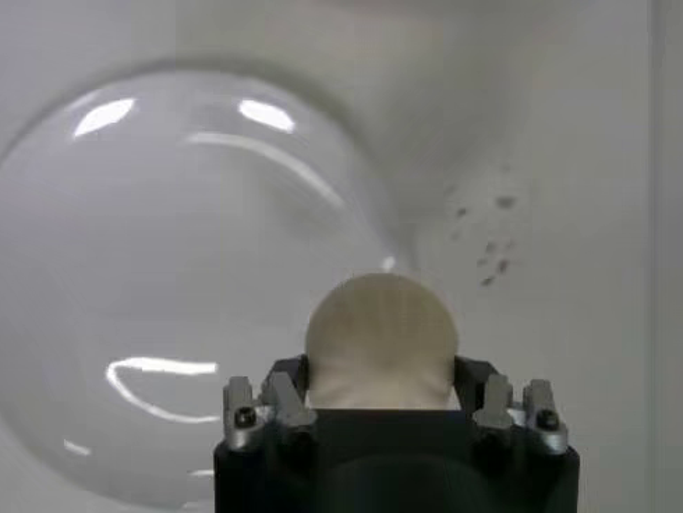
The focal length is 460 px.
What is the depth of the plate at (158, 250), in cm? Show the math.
Actual size ≈ 31.7 cm
Opposite edges: (25, 440), (288, 93)
Size in the image = sqrt((288 - 25)^2 + (440 - 93)^2) = 435 px
Distance = focal length * actual size / size in the image = 460 * 31.7 / 435 = 33.5 cm
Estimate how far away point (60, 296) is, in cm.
33.8
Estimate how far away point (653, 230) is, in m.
0.43
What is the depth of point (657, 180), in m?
0.42
